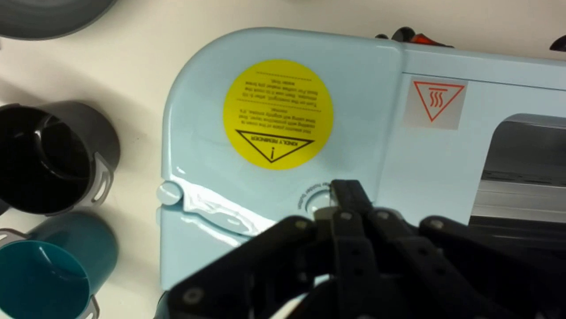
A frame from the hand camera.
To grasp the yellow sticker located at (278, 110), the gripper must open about 6 cm.
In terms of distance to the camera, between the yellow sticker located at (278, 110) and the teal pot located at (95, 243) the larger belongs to the teal pot.
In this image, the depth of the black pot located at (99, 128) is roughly 36 cm.
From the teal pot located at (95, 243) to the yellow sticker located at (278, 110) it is 34 cm.
